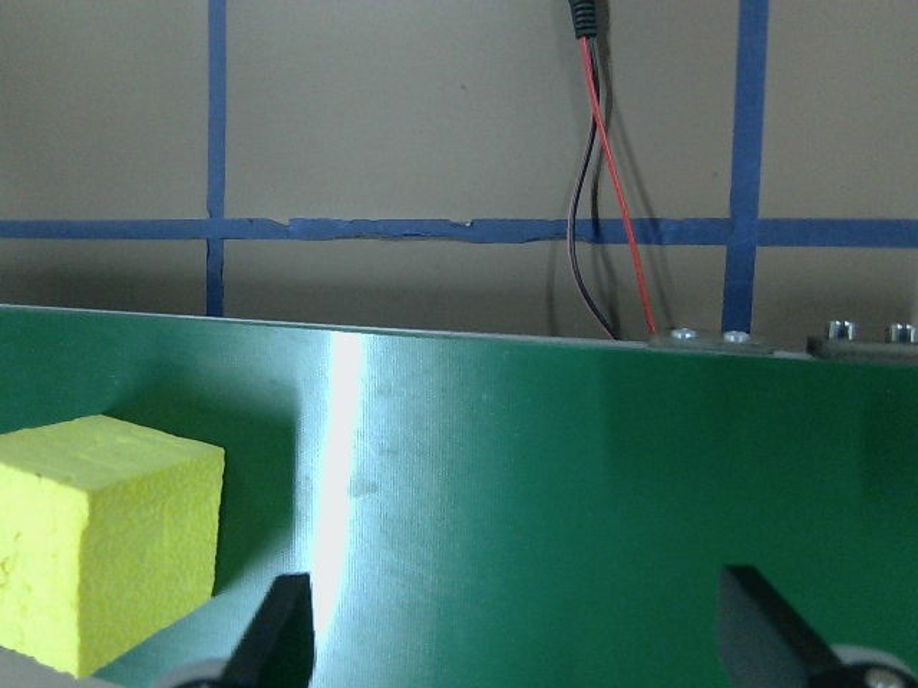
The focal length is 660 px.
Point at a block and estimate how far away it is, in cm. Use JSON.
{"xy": [99, 536], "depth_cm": 20.0}
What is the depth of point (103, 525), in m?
0.20
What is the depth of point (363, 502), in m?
0.23
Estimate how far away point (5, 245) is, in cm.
37.0
